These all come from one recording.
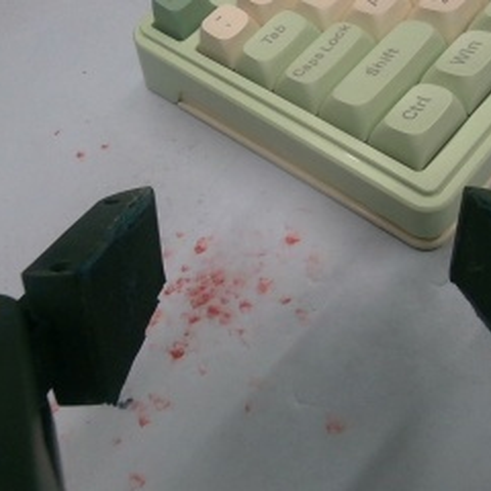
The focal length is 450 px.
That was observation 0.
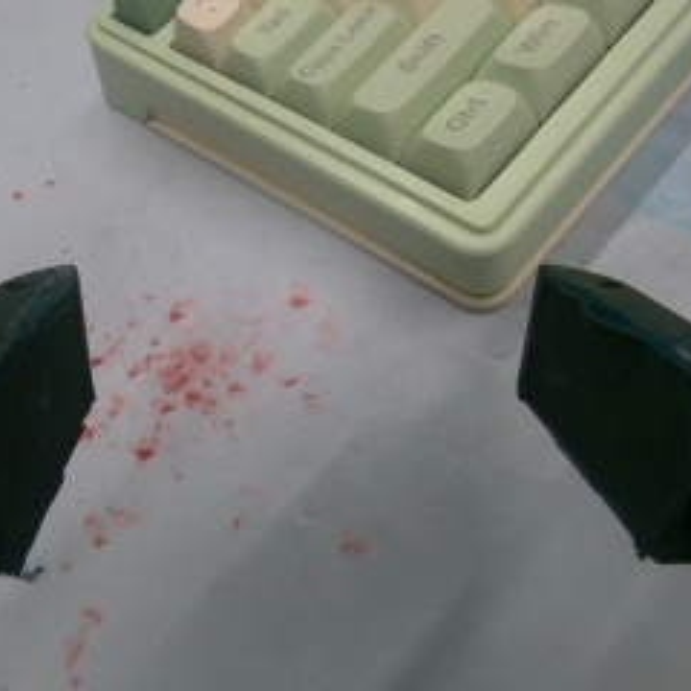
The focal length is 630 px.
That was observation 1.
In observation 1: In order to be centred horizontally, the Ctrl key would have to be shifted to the left.
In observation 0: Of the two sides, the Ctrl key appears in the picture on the right.
